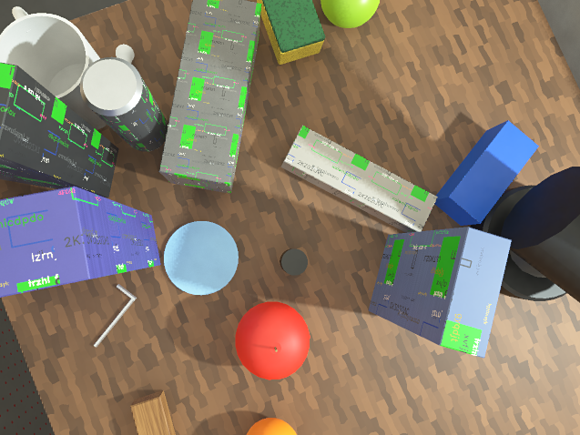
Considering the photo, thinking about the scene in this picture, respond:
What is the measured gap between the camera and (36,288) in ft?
0.77

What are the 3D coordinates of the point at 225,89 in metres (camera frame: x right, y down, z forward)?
(-0.067, -0.133, 0.408)

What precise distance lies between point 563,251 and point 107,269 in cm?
39.2

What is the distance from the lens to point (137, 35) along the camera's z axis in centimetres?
47.4

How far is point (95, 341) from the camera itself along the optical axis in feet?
1.45

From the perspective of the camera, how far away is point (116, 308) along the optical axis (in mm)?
446

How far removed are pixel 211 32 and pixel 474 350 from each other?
0.39 m

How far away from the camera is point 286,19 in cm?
46.0

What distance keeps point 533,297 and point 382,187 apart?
21.6cm

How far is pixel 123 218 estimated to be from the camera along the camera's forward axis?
13.32 inches

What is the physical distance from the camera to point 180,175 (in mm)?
396

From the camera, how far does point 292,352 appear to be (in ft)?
1.30

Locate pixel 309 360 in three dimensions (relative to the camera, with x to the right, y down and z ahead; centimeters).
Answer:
(2.2, 16.9, 46.9)

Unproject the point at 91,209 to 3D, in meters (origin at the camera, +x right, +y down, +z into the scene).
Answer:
(-0.136, -0.005, 0.265)

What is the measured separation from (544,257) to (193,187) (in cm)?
37.4

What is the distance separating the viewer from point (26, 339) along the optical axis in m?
0.43
